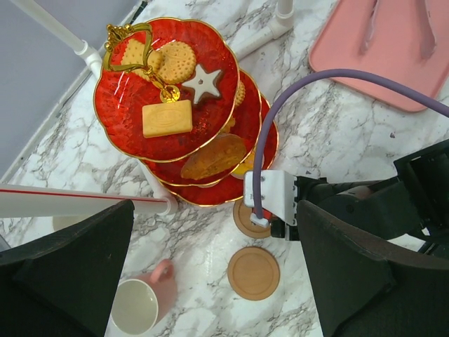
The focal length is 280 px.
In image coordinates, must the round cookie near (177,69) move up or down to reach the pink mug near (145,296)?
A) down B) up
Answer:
A
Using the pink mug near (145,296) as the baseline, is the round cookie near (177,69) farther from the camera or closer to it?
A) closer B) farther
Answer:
A
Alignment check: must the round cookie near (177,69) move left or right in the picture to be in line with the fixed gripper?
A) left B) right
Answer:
B
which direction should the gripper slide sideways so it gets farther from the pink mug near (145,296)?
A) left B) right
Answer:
B
